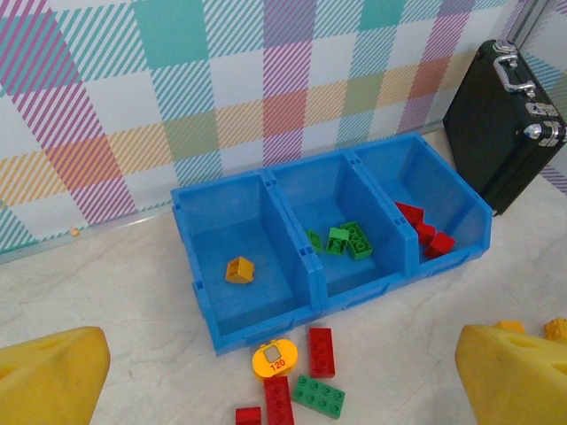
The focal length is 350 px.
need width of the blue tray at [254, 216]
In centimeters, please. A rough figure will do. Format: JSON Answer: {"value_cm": 25}
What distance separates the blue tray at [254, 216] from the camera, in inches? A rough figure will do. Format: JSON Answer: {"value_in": 25}
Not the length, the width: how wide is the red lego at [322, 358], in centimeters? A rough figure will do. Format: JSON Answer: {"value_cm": 3}
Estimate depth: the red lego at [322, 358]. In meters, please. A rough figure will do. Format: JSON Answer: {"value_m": 0.48}
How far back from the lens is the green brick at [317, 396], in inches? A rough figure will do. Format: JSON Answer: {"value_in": 18}
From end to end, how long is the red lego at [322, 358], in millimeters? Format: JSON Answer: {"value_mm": 65}
